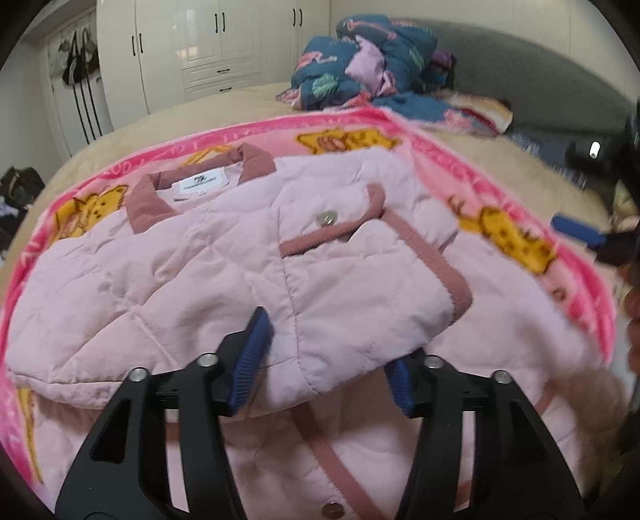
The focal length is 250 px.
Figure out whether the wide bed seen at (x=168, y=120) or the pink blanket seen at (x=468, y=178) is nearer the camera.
The pink blanket, it seems.

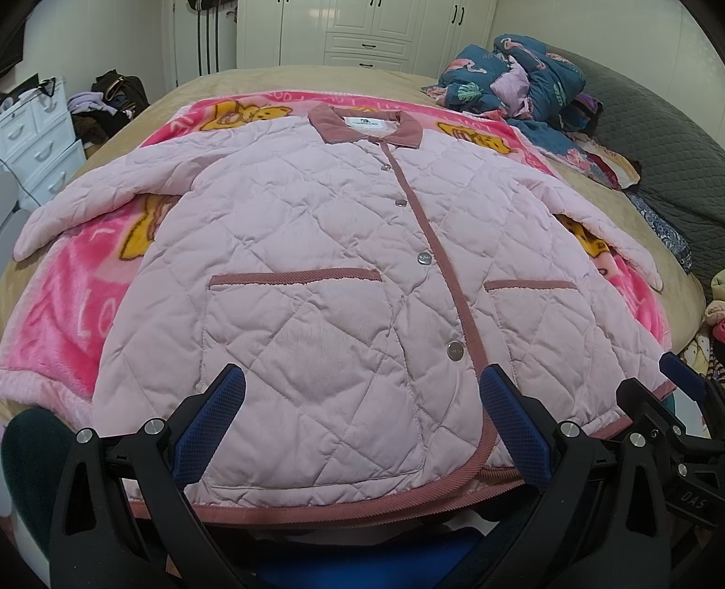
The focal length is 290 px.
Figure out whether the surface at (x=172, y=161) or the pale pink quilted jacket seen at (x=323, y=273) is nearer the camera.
The pale pink quilted jacket seen at (x=323, y=273), it seems.

